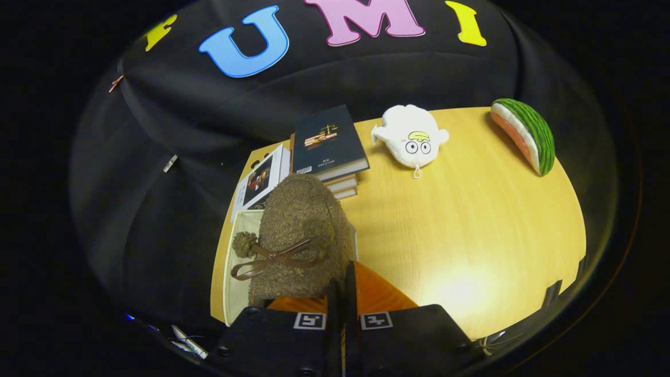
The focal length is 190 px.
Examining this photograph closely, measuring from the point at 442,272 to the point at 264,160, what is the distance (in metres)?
0.548

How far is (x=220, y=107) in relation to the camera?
592 mm

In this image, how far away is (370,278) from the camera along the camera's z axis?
4.39 inches

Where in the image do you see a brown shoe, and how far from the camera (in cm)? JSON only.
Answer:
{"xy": [302, 233], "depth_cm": 13.1}

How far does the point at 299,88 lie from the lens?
583 mm

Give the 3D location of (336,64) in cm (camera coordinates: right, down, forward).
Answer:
(-0.3, -48.6, 51.1)

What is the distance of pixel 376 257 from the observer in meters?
0.352

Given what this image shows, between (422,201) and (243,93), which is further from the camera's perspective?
(243,93)

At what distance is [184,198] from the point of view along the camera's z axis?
71.1 centimetres

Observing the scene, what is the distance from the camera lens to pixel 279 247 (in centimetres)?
12.3

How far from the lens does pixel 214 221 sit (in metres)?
0.815

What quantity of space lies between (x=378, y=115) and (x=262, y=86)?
0.469 m

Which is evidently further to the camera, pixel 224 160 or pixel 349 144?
pixel 224 160

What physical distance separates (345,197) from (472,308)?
1.365 ft

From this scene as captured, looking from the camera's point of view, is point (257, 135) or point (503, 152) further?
point (257, 135)

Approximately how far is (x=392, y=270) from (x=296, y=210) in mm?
282

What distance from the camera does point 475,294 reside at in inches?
8.68

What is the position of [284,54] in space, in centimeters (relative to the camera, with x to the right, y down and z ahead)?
(-18.1, -51.8, 46.2)
